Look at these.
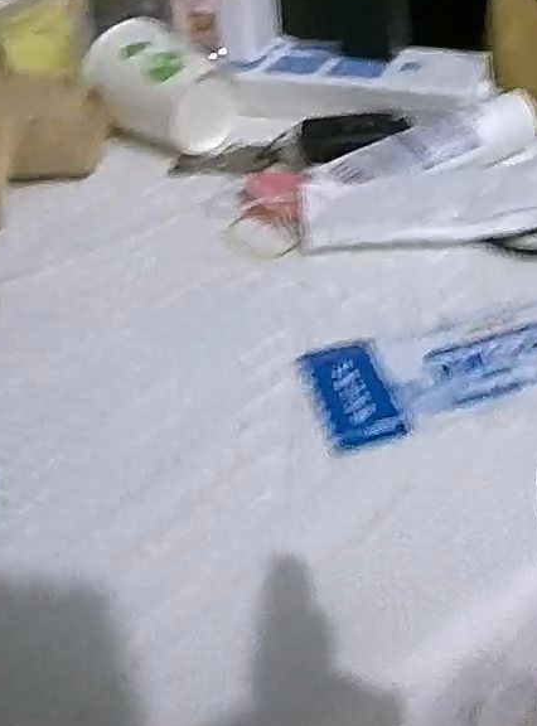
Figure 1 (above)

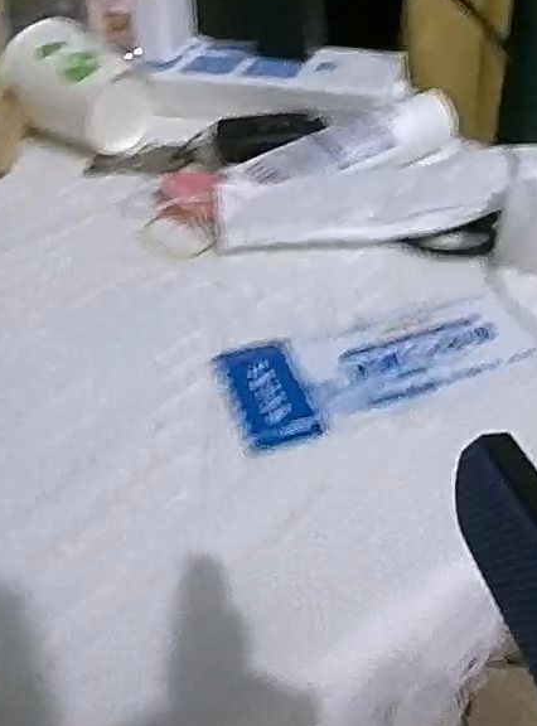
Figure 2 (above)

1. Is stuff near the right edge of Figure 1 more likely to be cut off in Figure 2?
no
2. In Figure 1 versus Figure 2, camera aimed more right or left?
left
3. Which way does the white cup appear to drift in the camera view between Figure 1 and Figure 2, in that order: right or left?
left
